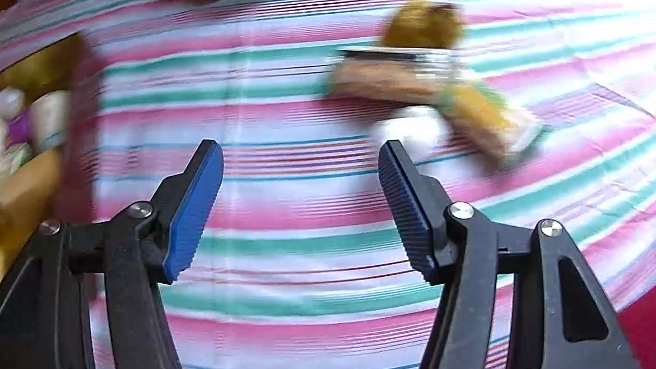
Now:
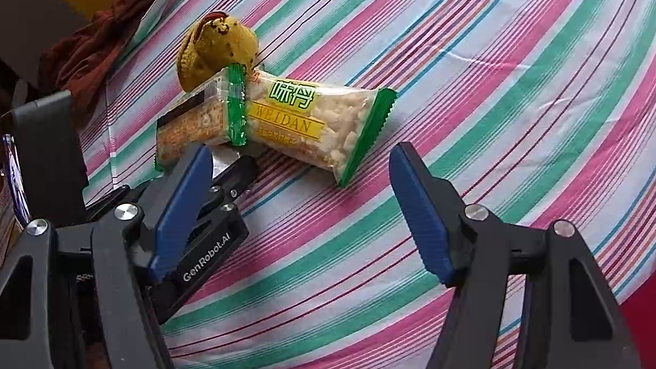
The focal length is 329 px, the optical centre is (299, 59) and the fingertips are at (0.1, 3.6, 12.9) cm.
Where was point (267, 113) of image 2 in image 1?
[472, 98]
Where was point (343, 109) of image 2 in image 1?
[521, 122]
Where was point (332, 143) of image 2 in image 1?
[512, 139]
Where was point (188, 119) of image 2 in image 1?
[396, 68]
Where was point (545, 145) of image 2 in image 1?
[606, 203]
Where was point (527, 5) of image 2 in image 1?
[618, 124]
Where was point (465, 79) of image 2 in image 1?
[579, 145]
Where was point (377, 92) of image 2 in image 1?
[541, 123]
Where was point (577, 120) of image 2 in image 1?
[623, 199]
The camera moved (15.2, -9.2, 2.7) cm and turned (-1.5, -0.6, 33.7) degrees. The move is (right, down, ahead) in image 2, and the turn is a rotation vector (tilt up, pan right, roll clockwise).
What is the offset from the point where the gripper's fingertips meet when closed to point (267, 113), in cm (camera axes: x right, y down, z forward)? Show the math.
In image 1: (472, 98)
Lens distortion: too large to triangulate
Depth ≈ 20.9 cm
Right of the camera = (x - centre x) * depth / focal length = (267 - 299) * 20.9 / 329 = -2.0 cm
Down from the camera = (y - centre y) * depth / focal length = (113 - 59) * 20.9 / 329 = 3.4 cm
Offset = (right, down, depth) - fingertips = (-2.0, 3.4, 20.9) - (0.1, 3.6, 12.9) = (-2.1, -0.2, 8.0) cm
Would closing now pinch that exact spot? no
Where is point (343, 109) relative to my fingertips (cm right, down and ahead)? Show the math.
In image 1: (521, 122)
Lens distortion: too large to triangulate
Depth ≈ 18.7 cm
Right of the camera = (x - centre x) * depth / focal length = (343 - 299) * 18.7 / 329 = 2.5 cm
Down from the camera = (y - centre y) * depth / focal length = (109 - 59) * 18.7 / 329 = 2.8 cm
Offset = (right, down, depth) - fingertips = (2.5, 2.8, 18.7) - (0.1, 3.6, 12.9) = (2.4, -0.8, 5.8) cm
Would closing now pinch that exact spot? no
